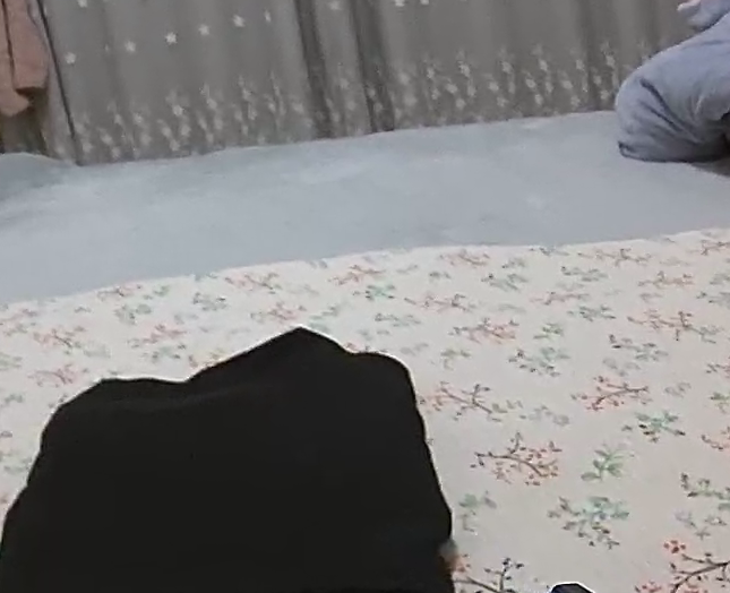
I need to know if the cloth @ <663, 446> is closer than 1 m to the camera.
yes

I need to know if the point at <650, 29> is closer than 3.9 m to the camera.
yes

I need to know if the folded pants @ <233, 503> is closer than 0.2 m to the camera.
no

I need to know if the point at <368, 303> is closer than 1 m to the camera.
yes

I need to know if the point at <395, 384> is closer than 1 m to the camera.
yes

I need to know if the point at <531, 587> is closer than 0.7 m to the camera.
yes

